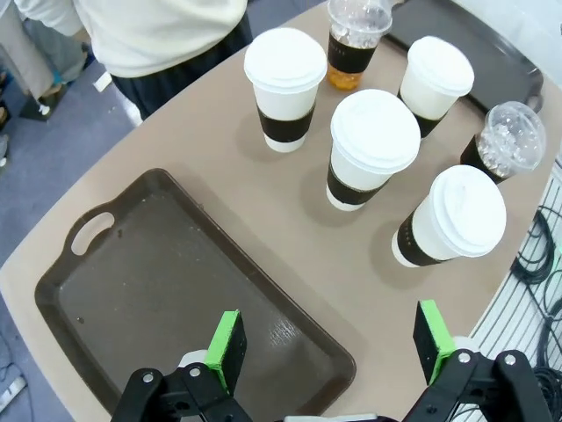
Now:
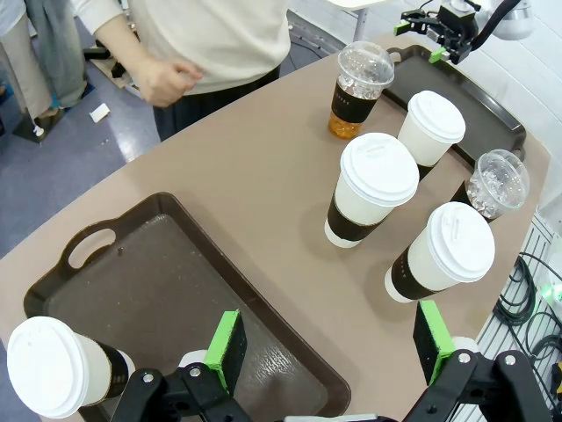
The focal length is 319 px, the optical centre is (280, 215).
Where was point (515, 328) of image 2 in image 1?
[532, 287]
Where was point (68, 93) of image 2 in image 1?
[69, 67]
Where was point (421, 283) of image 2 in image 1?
[426, 252]
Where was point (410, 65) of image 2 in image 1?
[414, 5]
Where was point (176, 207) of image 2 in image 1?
[170, 182]
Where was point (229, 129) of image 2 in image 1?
[221, 92]
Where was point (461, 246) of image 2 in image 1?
[467, 218]
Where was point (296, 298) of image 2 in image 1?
[298, 267]
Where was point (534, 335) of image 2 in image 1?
[552, 294]
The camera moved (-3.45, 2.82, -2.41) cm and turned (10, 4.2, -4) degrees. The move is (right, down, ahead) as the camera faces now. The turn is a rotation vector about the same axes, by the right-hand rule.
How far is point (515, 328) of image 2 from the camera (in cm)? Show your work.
Match in image 1: (532, 287)
Lens distortion: too large to triangulate
Estimated depth ~ 55.4 cm
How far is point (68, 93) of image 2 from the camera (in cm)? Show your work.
Match in image 1: (69, 67)
Lens distortion: too large to triangulate
Estimated depth ~ 157.6 cm
